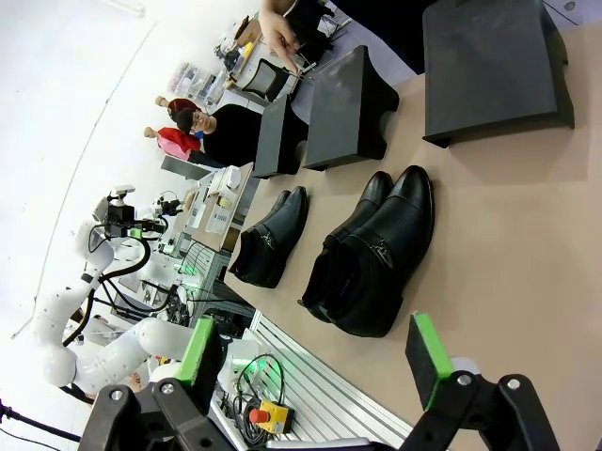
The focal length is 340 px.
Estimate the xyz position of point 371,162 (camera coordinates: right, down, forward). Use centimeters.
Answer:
(14.0, -14.4, 67.3)

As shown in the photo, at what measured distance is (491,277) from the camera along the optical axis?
14.13 inches

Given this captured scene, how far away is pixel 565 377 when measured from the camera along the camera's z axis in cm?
23.5

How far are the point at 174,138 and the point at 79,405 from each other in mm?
4197

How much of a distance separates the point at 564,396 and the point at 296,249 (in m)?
0.656

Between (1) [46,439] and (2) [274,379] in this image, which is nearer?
(2) [274,379]

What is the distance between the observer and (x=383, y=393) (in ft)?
1.408

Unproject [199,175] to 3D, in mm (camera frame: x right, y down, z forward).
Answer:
(-924, -521, 2958)

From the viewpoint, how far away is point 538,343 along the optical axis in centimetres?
27.7

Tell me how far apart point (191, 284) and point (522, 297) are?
7.062 ft

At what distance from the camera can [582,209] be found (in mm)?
277

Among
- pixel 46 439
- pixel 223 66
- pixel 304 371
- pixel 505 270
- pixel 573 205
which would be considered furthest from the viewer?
pixel 223 66

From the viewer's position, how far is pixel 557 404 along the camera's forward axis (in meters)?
0.230

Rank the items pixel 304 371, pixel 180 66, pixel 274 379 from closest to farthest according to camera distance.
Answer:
pixel 304 371 → pixel 274 379 → pixel 180 66

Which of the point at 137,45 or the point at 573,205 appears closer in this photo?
the point at 573,205

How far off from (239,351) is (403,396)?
73.7cm

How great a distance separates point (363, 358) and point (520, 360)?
25.1cm

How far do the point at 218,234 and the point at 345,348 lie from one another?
176.7cm

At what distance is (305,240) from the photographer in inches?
31.25

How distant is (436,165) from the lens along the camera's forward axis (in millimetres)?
506

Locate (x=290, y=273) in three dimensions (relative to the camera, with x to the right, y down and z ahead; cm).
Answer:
(-2.8, 9.7, 80.1)

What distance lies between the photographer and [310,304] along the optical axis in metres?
0.510

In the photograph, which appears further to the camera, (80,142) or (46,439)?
(80,142)
